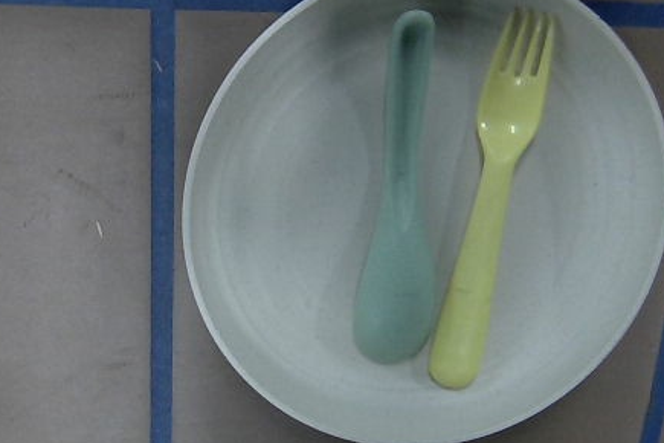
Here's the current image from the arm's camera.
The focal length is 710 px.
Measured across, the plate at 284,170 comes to 0.202 meters.
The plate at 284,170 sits 0.308 meters from the camera.
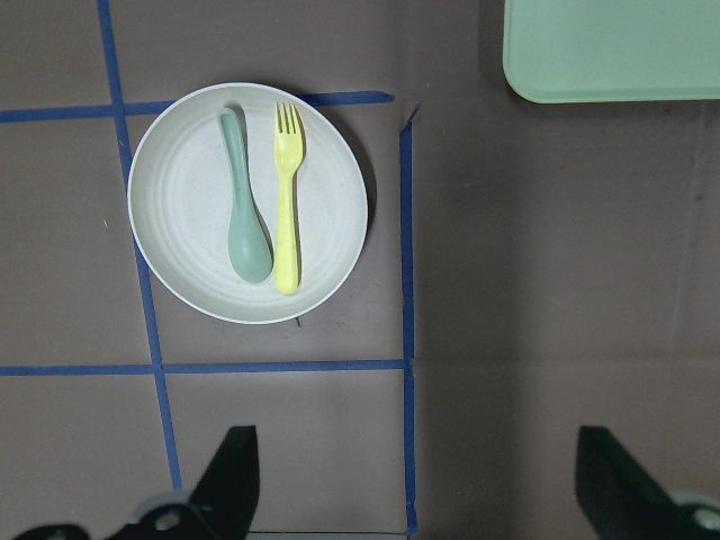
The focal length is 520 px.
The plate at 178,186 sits 0.454 meters from the camera.
